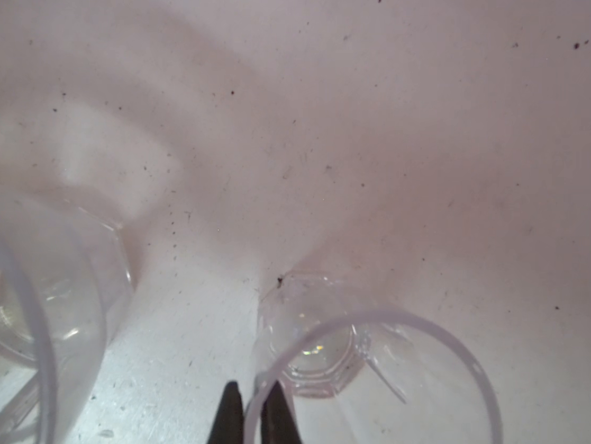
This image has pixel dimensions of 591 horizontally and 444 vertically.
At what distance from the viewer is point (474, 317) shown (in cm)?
17.6

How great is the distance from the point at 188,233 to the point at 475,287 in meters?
0.131

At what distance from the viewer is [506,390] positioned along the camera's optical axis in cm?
18.1

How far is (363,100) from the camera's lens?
16.1 centimetres

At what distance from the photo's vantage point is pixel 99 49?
0.449 ft

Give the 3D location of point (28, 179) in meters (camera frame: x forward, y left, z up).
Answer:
(0.134, 0.112, 0.017)

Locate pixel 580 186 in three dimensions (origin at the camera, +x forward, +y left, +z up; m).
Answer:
(0.183, -0.129, 0.016)

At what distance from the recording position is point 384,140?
0.163 meters

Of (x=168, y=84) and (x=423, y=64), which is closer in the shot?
(x=168, y=84)

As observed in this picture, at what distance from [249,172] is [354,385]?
0.100 meters

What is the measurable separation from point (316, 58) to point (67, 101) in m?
0.109

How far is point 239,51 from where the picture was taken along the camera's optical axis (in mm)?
149

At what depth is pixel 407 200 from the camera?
16.7cm

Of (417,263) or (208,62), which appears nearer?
(208,62)

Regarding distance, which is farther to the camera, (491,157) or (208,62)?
(491,157)

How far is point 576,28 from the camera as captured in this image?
0.179 meters

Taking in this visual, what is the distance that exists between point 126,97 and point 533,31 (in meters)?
0.186

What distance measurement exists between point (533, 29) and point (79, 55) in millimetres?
204

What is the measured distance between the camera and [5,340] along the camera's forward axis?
0.448 ft

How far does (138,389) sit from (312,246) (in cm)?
9.4

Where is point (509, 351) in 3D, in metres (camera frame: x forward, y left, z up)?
(0.180, -0.095, -0.054)
